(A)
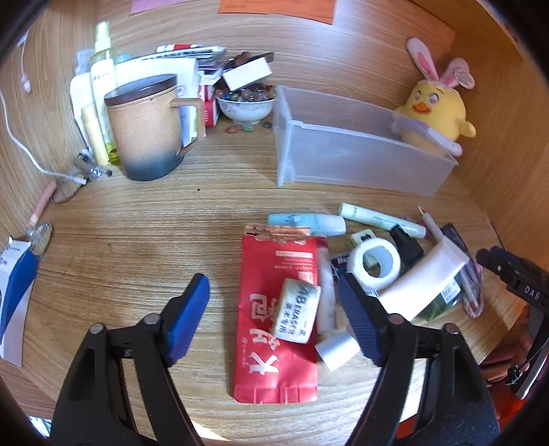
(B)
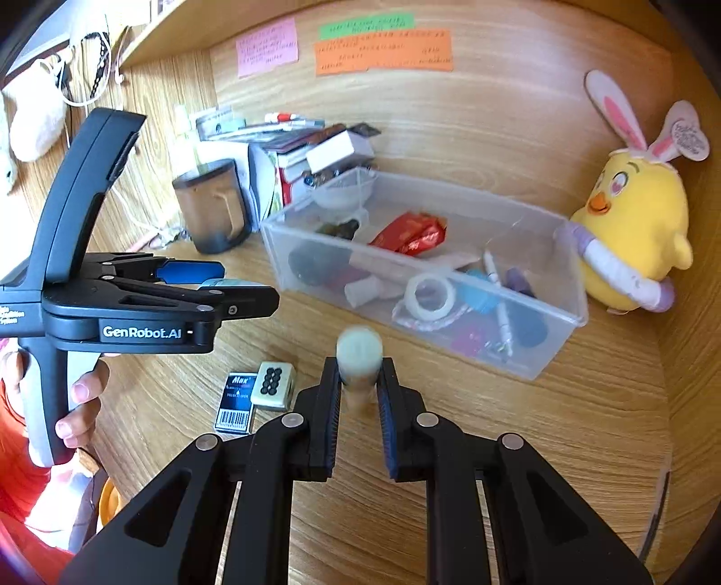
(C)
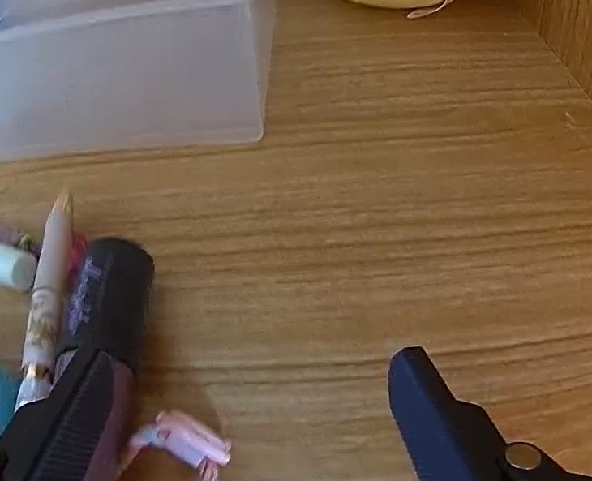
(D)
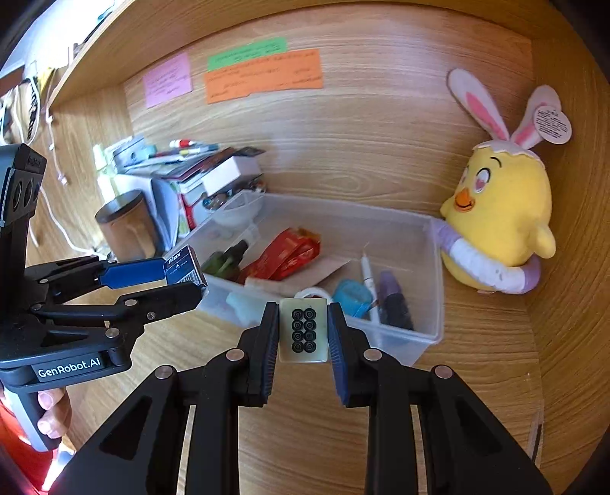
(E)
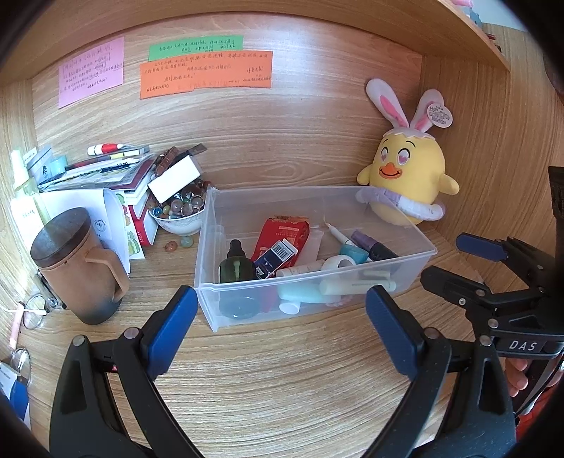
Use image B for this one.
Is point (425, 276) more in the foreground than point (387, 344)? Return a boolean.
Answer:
True
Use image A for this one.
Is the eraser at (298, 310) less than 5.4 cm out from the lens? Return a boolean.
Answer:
False
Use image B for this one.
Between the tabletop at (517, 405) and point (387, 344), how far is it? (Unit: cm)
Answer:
11.5 cm
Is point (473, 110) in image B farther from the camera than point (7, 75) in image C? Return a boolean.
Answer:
True
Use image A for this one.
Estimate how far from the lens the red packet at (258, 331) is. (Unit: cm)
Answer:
12.6 cm
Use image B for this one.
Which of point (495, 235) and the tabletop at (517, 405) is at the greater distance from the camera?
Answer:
Point (495, 235)
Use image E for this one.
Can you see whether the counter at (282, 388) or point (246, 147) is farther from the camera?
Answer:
Point (246, 147)
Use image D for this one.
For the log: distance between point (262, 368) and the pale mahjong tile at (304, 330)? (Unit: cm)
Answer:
4.6 cm
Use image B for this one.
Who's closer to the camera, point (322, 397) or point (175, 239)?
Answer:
Point (322, 397)
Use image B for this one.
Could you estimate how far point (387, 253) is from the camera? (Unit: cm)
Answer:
18.3 cm
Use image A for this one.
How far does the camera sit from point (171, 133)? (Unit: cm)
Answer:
19.9 cm
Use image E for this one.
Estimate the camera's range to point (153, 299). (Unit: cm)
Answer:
22.2 cm
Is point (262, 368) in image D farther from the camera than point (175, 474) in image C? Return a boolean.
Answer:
False
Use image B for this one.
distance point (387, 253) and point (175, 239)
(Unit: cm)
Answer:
40.9 cm
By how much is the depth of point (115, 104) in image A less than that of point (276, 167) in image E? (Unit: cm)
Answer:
24.1 cm
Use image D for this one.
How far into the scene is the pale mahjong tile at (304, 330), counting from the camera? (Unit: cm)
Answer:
11.7 cm
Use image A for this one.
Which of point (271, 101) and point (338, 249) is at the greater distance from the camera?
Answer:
Point (271, 101)
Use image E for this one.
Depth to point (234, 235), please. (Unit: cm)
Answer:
32.2 cm
